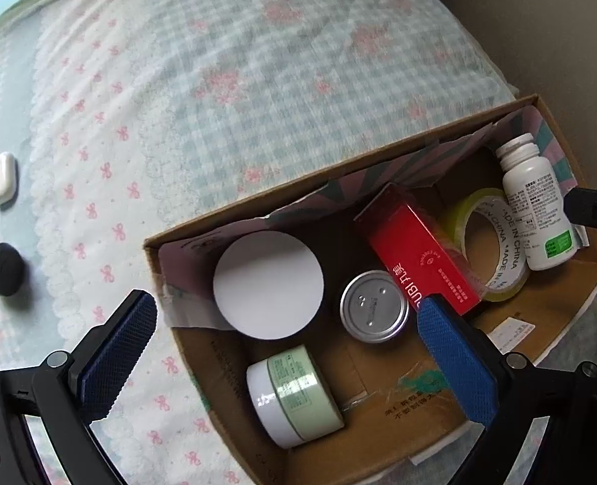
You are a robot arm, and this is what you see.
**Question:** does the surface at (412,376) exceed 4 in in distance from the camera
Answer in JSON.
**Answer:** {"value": true}

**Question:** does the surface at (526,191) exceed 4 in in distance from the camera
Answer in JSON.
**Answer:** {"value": true}

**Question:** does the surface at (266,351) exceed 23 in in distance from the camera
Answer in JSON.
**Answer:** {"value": false}

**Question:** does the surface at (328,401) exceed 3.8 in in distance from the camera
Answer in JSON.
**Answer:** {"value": true}

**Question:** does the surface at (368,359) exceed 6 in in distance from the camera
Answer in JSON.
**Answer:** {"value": true}

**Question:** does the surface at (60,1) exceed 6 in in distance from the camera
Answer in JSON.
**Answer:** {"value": true}

